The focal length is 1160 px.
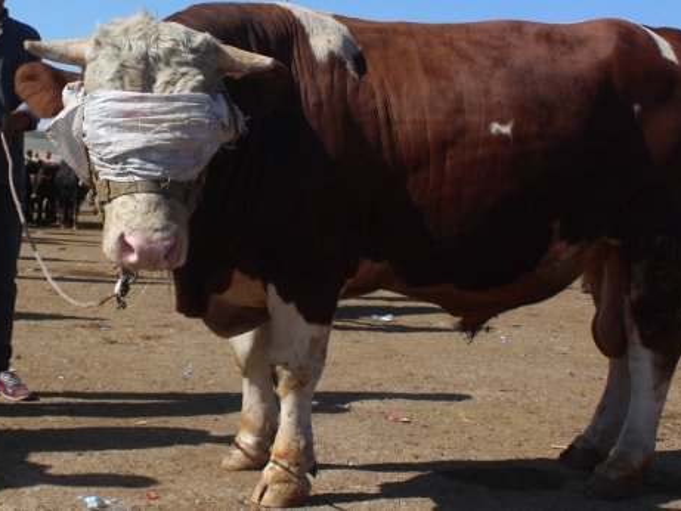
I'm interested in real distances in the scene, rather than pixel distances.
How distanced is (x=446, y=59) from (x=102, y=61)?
1.69m

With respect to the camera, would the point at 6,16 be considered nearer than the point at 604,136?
No

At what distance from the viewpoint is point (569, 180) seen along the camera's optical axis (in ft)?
17.9

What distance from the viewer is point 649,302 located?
220 inches

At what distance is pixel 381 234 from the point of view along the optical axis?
17.1 ft

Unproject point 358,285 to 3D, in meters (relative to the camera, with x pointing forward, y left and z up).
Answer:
(5.44, -0.08, -0.14)

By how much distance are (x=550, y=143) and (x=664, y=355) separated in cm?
119

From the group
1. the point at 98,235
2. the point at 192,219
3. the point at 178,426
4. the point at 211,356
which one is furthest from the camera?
the point at 98,235

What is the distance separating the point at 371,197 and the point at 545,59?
3.83 ft

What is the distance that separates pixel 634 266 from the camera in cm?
560

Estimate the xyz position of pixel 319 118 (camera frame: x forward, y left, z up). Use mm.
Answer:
(5010, 89, 590)

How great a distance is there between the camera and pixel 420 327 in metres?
11.3

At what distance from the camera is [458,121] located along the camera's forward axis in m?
5.29

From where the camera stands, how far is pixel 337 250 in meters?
5.00

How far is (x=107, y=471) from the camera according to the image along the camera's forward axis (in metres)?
5.47

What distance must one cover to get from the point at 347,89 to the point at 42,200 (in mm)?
24430

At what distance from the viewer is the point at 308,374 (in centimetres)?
506

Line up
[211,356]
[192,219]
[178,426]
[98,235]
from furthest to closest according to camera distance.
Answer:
[98,235]
[211,356]
[178,426]
[192,219]

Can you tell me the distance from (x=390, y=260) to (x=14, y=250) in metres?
2.69

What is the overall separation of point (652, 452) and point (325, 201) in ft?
6.82

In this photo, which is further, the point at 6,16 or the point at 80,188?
the point at 80,188

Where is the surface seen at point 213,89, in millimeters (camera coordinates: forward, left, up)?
(4608, 501, 657)
